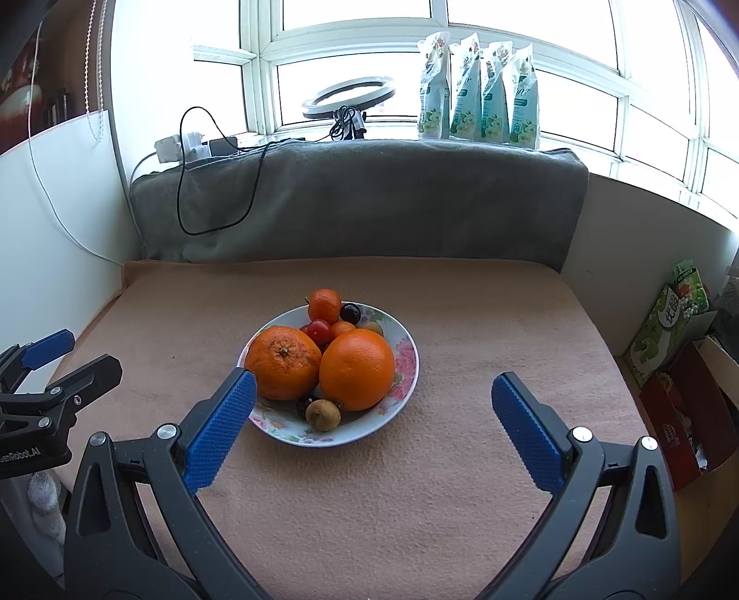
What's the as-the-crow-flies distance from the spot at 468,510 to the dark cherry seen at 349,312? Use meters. My estimate is 0.227 meters.
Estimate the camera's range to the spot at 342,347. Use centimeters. Maybe 22.9 centimeters.
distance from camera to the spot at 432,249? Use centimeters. Approximately 42.4 centimeters.
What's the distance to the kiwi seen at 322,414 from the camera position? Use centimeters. The kiwi seen at 322,414 sits about 20.2 centimeters away.
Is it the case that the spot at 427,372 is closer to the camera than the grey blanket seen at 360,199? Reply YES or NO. YES
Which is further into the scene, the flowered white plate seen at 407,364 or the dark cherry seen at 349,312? I think the dark cherry.
